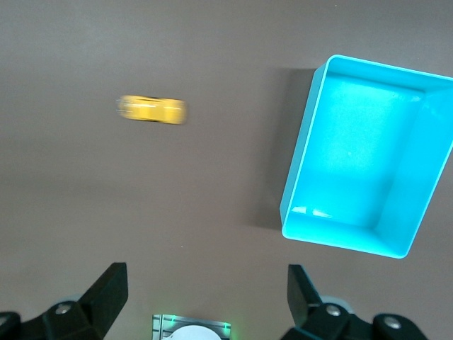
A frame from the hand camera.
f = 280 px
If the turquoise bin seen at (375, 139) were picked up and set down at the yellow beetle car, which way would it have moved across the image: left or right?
left

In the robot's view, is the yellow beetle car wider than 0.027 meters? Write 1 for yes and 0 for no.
1

